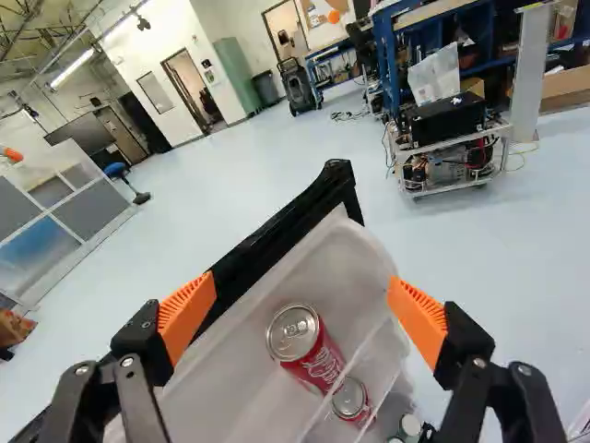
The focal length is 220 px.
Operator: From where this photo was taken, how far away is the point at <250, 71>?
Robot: 6.93 m.
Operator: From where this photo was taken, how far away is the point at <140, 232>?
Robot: 2.75 m.
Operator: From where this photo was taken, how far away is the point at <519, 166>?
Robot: 1.31 m.
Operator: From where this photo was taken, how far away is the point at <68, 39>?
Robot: 5.20 m.
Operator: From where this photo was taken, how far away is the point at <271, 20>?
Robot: 6.28 m.
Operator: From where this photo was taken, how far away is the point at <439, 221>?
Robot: 1.21 m.
